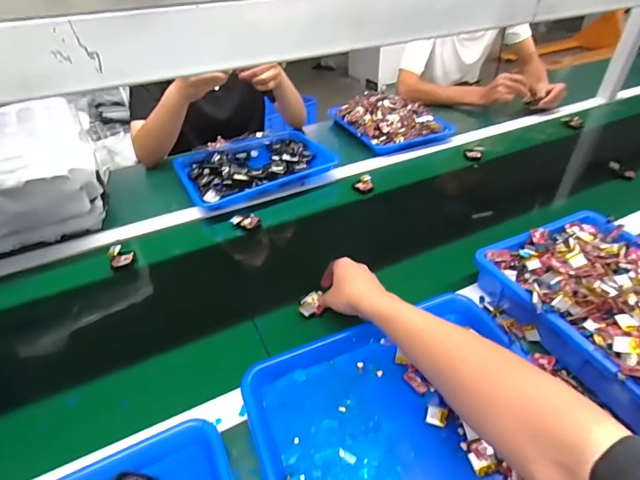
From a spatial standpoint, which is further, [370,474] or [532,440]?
[370,474]

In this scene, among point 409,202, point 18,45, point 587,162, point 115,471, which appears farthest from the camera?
point 409,202

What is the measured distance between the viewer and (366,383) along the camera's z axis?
45.1cm

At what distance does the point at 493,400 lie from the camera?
0.311 m

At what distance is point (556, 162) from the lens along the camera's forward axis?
1.282 metres

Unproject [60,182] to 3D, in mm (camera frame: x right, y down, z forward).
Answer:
(-423, -94, 606)

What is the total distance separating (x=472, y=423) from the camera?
335 mm

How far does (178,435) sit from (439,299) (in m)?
0.369

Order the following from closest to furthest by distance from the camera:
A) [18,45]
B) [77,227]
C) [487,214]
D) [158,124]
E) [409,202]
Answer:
[18,45], [77,227], [158,124], [487,214], [409,202]

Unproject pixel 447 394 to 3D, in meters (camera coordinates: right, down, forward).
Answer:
(0.123, 0.149, 0.359)

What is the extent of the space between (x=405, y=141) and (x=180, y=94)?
0.517 meters

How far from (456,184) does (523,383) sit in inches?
51.30

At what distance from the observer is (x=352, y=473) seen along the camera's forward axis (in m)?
0.376

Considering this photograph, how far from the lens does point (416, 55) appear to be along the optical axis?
3.765 ft

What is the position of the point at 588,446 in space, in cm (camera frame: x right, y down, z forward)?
(18.5, 14.2, 25.6)

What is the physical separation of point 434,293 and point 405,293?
13.6 cm

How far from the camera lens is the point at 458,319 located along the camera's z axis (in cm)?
51.2

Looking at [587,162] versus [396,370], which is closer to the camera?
[396,370]

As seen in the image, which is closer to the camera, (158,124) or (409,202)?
(158,124)

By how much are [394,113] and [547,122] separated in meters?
0.464

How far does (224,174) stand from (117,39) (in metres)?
0.580

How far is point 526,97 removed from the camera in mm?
1043

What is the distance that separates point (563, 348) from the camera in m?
0.447
